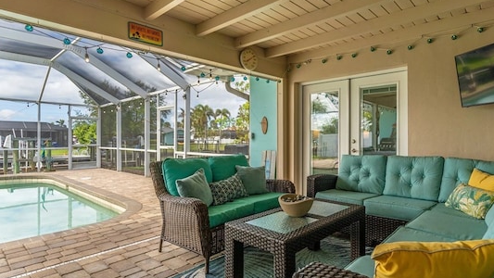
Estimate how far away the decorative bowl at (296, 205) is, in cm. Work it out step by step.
Endpoints: (278, 199), (313, 203)
Actual size ≈ 28.7 cm
Size in the image = √((313 − 278)² + (203 − 199)²) = 35 px
Focal length ≈ 280 px
Depth = focal length × actual size / size in the image = 280 × 28.7 / 35 = 229.6 cm
